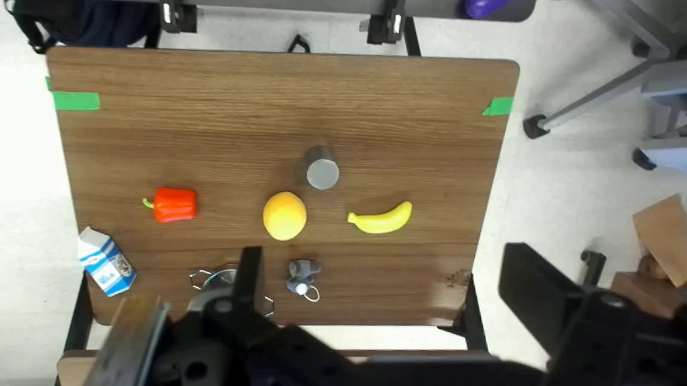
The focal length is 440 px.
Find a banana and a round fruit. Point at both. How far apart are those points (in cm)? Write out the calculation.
Banana: pixel (382, 220), depth ≈ 67.1 cm
Round fruit: pixel (285, 215), depth ≈ 62.0 cm
Offset across the image ≈ 14.6 cm
Depth offset = 67.1 - 62.0 = 5.1 cm
Straight-line distance = sqrt(offset across the image^2 + depth offset^2) = sqrt(14.6^2 + 5.1^2) = 15.5 cm
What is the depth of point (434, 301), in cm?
75.6
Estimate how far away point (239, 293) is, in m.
0.12
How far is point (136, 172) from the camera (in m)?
0.63
